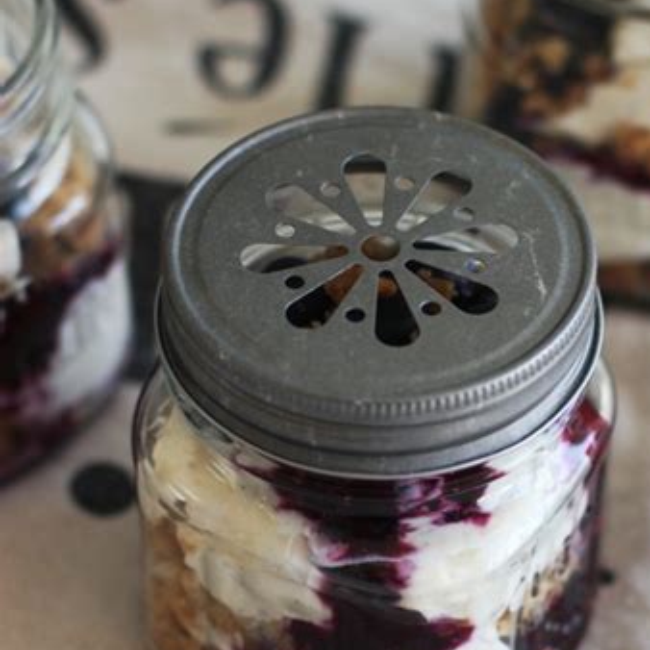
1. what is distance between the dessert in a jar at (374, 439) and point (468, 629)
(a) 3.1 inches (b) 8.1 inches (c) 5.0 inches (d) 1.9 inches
d
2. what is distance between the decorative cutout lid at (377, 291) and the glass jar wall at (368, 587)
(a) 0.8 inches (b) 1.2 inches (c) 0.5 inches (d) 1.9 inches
d
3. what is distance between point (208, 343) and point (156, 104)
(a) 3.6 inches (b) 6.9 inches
b
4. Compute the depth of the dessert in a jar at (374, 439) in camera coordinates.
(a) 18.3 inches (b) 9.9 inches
a
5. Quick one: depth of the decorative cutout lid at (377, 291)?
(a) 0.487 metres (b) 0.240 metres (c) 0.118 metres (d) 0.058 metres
a
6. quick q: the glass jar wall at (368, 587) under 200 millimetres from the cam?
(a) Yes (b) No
b
